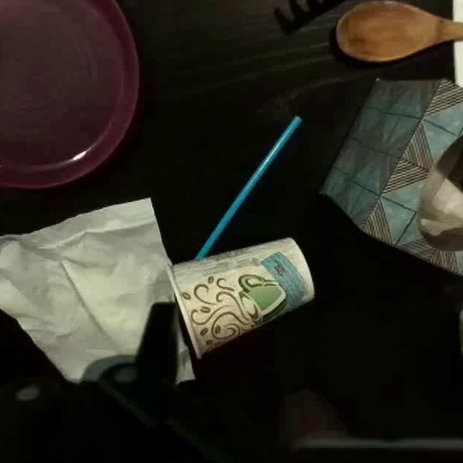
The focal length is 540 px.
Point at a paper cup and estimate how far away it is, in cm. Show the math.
Location: (242, 286)
Edges: (231, 252), (257, 326)
Apparent size = sqrt((257 - 231)^2 + (326 - 252)^2) = 78 px
Real size ≈ 6.7 cm
Distance from the camera = focal length * real size / apparent size = 540 * 6.7 / 78 = 46.4 cm
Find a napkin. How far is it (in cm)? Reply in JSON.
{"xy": [76, 275], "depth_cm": 49.4}
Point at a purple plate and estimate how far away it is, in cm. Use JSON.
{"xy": [20, 72], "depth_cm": 44.4}
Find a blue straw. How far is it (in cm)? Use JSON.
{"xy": [295, 122], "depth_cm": 47.1}
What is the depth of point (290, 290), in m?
0.455
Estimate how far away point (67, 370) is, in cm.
53.3
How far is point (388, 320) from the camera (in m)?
0.543
